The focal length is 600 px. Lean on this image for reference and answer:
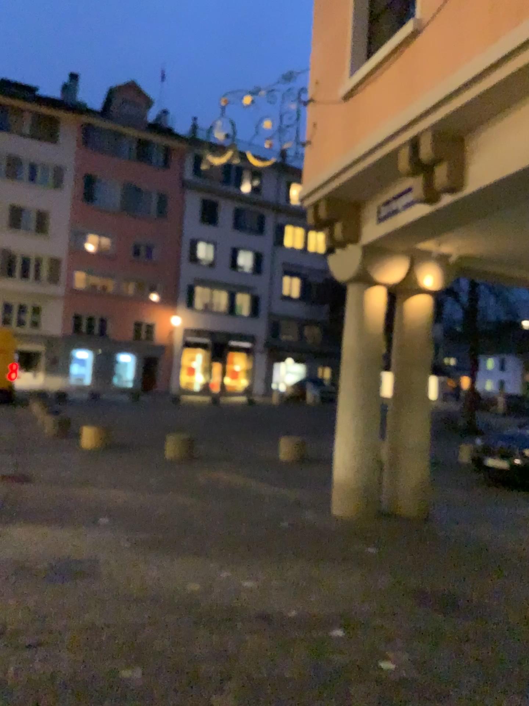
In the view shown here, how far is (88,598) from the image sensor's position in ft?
11.8

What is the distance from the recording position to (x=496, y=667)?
300cm

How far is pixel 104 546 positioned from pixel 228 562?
3.47 ft

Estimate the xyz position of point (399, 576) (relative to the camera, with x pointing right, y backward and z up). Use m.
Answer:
(0.99, -4.31, -1.67)

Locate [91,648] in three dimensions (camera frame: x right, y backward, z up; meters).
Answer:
(-0.85, -2.93, -1.49)

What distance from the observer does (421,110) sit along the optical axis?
4738mm

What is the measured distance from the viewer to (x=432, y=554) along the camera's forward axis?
491cm

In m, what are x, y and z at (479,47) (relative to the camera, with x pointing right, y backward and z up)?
(1.49, -4.12, 2.06)

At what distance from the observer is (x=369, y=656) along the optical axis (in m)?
3.03

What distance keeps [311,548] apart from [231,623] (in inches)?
65.6

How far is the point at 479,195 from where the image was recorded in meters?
4.49

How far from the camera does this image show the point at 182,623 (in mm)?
3293

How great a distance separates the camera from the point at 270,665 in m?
2.89

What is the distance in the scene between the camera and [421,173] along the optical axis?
4.98 m
